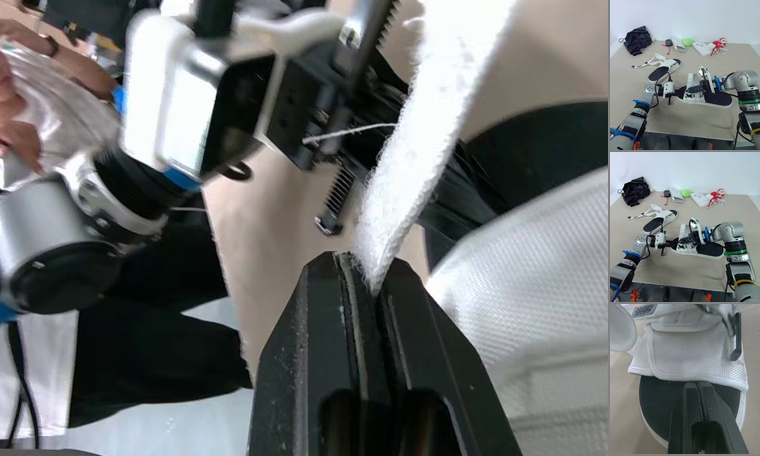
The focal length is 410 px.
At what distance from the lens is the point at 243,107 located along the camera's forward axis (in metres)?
0.14

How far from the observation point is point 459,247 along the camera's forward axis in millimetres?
137

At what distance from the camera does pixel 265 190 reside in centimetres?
29.8

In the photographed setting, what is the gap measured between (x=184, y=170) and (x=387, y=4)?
0.08m

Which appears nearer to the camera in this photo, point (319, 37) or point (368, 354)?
point (368, 354)

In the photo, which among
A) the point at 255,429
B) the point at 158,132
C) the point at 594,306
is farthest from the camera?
the point at 158,132

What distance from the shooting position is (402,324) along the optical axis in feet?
0.22

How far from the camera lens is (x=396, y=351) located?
6.2 cm

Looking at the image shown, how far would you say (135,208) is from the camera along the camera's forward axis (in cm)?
24.3

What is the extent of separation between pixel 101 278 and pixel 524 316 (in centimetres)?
24.1

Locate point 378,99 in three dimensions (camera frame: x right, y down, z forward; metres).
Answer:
(0.028, -0.048, 0.153)

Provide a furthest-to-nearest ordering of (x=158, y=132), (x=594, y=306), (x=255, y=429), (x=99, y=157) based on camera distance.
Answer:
(x=99, y=157) > (x=158, y=132) > (x=594, y=306) > (x=255, y=429)

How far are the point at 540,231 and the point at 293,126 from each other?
91mm

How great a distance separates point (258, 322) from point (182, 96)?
0.583 ft

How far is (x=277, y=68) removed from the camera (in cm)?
14.5

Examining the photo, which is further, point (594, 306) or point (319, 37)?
point (319, 37)

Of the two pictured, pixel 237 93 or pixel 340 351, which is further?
pixel 237 93

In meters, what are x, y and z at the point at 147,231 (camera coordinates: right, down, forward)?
(-0.095, 0.002, 0.257)

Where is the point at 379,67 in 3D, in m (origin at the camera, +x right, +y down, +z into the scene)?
(0.030, -0.064, 0.163)

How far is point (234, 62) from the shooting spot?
11.8 centimetres

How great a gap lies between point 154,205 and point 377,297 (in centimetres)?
20.3

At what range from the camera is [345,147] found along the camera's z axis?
0.15 meters

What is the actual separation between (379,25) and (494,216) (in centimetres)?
7.2
